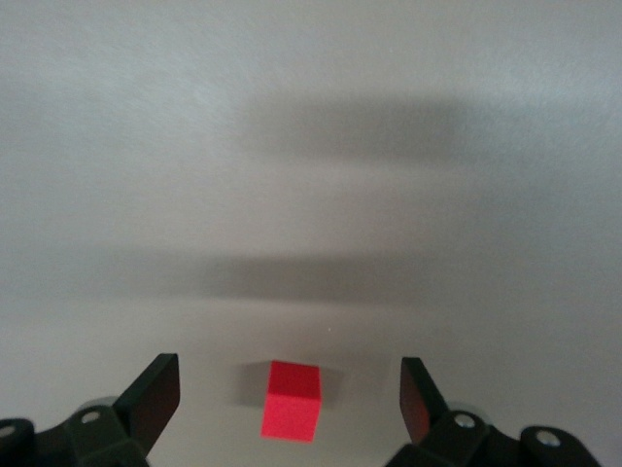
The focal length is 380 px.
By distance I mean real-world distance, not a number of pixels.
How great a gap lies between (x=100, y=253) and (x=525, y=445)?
0.767ft

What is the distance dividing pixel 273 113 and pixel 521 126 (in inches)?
5.52

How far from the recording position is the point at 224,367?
0.261 metres

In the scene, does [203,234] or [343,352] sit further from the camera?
[343,352]

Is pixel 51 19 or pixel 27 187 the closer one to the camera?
pixel 51 19

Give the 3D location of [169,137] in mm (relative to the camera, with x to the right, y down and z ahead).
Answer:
(-81, -56, 210)

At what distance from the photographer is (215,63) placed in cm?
19.8

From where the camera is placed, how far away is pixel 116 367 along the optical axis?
0.257m

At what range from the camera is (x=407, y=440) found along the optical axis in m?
0.283

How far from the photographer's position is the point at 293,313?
25.0cm

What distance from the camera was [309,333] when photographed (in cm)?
25.4

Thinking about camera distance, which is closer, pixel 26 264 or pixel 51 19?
pixel 51 19

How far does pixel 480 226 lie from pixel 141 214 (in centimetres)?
20.6

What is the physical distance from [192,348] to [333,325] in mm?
98

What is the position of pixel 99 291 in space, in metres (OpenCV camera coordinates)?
(-0.137, 0.034, 0.239)

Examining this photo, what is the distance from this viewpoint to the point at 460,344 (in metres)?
0.258

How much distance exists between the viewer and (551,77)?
204mm
